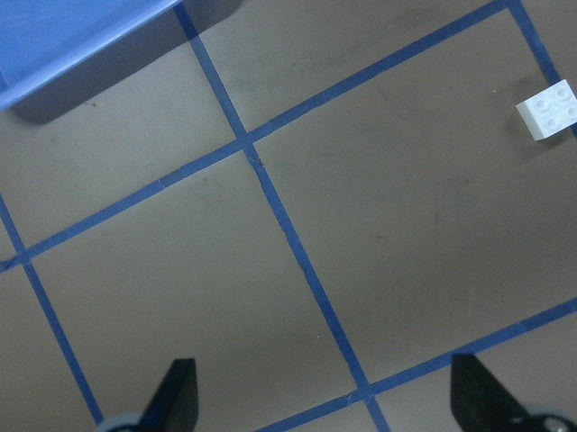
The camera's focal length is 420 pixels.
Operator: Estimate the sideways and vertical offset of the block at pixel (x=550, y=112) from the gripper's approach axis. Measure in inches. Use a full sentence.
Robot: To line the gripper up with the block at pixel (x=550, y=112) in its own frame, it should move 7 in right and 5 in up.
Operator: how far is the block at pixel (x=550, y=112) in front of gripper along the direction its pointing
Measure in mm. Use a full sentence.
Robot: The forward offset of the block at pixel (x=550, y=112) from the gripper's fingertips along the tool axis is 157 mm.
